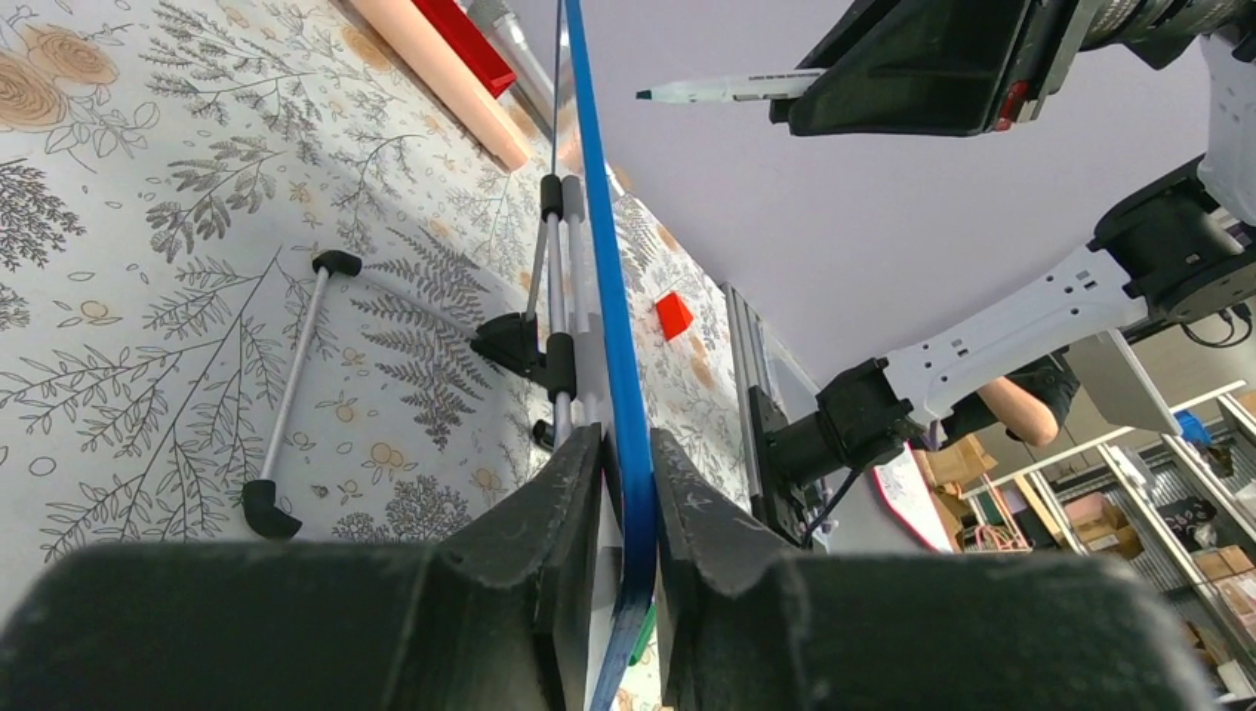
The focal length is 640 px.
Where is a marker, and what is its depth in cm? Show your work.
Position in the image: (765, 88)
Edges: (643, 99), (813, 82)
Apparent span = √((813 - 643)² + (99 - 82)²) = 171 px
Physical span ≈ 6.8 cm
Distance = focal length · physical span / apparent span = 640 · 6.8 / 171 = 25.5 cm
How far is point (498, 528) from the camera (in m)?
0.087
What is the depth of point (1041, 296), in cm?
51.2
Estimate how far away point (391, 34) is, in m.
0.474
